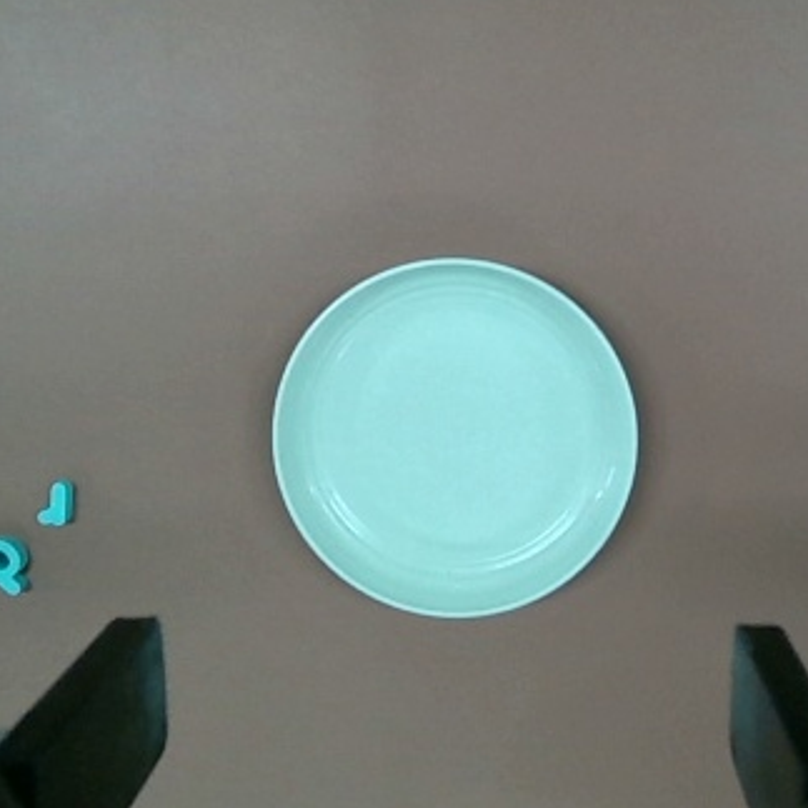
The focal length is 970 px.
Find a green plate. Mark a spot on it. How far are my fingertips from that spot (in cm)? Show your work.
Where the fingertips would meet: at (457, 646), depth ~ 16.4 cm
Green plate: at (456, 421), depth ~ 54.5 cm
Ahead = object depth - fingertip depth = 54.5 - 16.4 = 38.1 cm
Right of the fingertips ~ -2.6 cm
Down from the fingertips ~ 1.2 cm
Total distance = sqrt(ahead**2 + right**2 + down**2) = sqrt(38.1**2 + (-2.6)**2 + 1.2**2) = 38.2 cm
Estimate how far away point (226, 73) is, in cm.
53.7
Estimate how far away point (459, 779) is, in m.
0.568
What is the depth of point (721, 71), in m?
0.528
